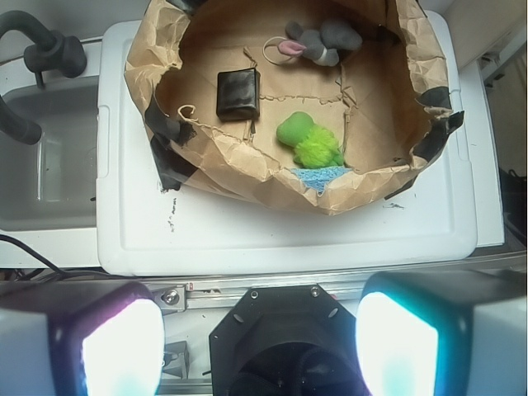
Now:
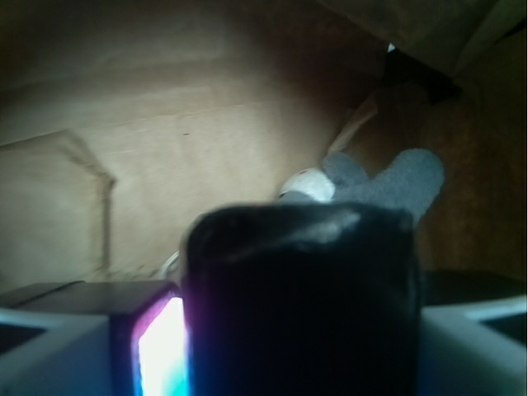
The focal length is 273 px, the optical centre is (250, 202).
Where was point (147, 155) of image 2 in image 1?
[275, 56]
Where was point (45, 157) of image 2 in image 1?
[230, 47]
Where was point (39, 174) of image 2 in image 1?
[226, 53]
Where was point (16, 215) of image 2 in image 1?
[212, 68]
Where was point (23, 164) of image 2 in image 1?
[220, 47]
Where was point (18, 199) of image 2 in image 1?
[214, 61]
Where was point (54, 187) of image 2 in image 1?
[231, 60]
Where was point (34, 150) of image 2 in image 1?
[226, 43]
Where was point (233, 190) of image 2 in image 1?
[310, 81]
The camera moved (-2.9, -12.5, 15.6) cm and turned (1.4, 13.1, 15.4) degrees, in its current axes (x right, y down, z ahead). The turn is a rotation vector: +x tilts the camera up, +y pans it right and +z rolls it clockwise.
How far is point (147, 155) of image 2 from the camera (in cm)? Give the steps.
In image 1: (275, 56)
Lens distortion: small
With the camera's turn undone = (275, 56) rotated by (-1.4, -13.1, -15.4) degrees = (174, 68)
Parallax in y = 68 - 155 = -87 px
Pixels from centre = 68 - 202 = -134 px
Depth = (focal length * move down - pixels from centre * move ahead) / parallax = (273 * (-12.5) - (-134) * 15.6) / (-87) = (-3412.5 - (-2090.4)) / (-87) = -1322.1 / (-87) = 15.2 cm
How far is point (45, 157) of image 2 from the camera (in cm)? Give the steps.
In image 1: (230, 47)
Lens distortion: too large to triangulate
Depth ≈ 13.5 cm
